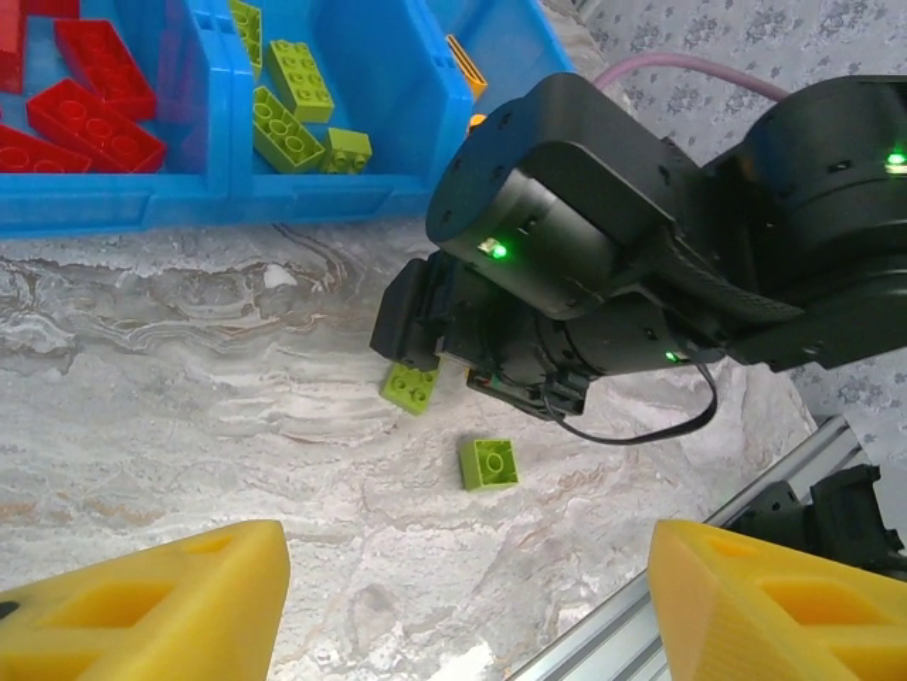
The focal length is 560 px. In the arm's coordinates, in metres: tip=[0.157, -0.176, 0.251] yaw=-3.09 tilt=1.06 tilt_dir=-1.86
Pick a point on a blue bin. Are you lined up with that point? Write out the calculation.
Blue bin: pixel (383, 53)
Spot straight below the gripper: (218, 620)
Offset right in the picture ≈ 0.023 m
Offset up in the picture ≈ 0.376 m
Picture right, in the arm's axes = (cos(yaw), sin(yaw)) = (cos(-3.09), sin(-3.09)) = (-0.999, -0.052)
Picture up, in the arm's axes = (-sin(yaw), cos(yaw)) = (0.052, -0.999)
Move = offset right × picture right + offset up × picture up = 0.023 × (-0.999, -0.052) + 0.376 × (0.052, -0.999) = (-0.003, -0.377) m
Target = tip + move = (0.157, -0.176) + (-0.003, -0.377) = (0.154, -0.553) m
Distance to move = √((-0.003)² + (-0.377)²) = 0.377 m
Lined up (within 0.02 m)? 0.377 ≥ 0.02, so no
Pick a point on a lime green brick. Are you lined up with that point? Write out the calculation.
Lime green brick: pixel (285, 142)
Spot straight below the gripper: (218, 620)
Offset right in the picture ≈ -0.024 m (measured parallel to the ground, though from here the point appears right of the landing spot)
Offset up in the picture ≈ 0.301 m
Picture right, in the arm's axes = (cos(yaw), sin(yaw)) = (cos(-3.09), sin(-3.09)) = (-0.999, -0.052)
Picture up, in the arm's axes = (-sin(yaw), cos(yaw)) = (0.052, -0.999)
Move = offset right × picture right + offset up × picture up = -0.024 × (-0.999, -0.052) + 0.301 × (0.052, -0.999) = (0.040, -0.299) m
Target = tip + move = (0.157, -0.176) + (0.040, -0.299) = (0.197, -0.475) m
Distance to move = √(0.040² + (-0.299)²) = 0.302 m
Lined up (within 0.02 m)? 0.302 ≥ 0.02, so no
